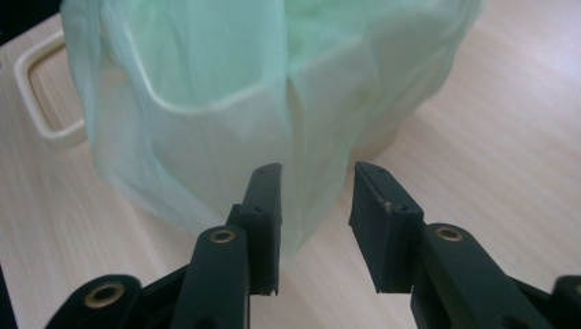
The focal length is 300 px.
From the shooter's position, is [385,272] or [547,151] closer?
[385,272]

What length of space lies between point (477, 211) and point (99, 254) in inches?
11.96

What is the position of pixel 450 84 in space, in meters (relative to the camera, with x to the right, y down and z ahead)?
(0.145, -0.073, 0.269)

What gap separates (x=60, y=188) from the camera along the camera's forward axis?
282 millimetres

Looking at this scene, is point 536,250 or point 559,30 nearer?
point 536,250

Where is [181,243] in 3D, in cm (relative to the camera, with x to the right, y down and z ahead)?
(-8.8, 6.4, 24.2)

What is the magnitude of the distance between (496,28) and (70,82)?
0.459 meters

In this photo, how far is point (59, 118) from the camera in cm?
31.9

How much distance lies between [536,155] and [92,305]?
11.48 inches

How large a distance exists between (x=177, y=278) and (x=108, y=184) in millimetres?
257

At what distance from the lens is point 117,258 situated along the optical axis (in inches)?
9.63

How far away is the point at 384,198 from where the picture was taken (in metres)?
0.080

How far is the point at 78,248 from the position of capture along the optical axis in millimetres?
253

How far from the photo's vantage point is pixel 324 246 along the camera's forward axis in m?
0.226

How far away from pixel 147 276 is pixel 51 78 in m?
0.277

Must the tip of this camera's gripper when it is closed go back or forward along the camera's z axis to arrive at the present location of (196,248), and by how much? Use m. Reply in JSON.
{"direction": "back", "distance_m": 0.048}

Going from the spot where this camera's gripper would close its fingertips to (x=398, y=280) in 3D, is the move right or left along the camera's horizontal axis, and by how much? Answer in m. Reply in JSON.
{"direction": "right", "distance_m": 0.019}

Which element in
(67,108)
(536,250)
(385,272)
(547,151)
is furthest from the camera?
(67,108)

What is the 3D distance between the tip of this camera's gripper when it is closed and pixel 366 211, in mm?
28

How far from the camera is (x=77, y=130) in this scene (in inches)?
11.59

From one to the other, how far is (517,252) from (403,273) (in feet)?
0.605

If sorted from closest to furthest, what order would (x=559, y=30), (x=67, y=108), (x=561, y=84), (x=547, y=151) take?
1. (x=547, y=151)
2. (x=561, y=84)
3. (x=559, y=30)
4. (x=67, y=108)

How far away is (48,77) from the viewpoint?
34.9 cm

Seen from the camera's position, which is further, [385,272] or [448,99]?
[448,99]

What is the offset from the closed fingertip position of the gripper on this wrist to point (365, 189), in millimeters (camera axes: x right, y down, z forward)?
(14, 1, -21)

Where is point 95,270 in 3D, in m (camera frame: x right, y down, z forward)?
(-0.160, 0.087, 0.243)

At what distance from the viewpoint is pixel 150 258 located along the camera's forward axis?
9.48 inches
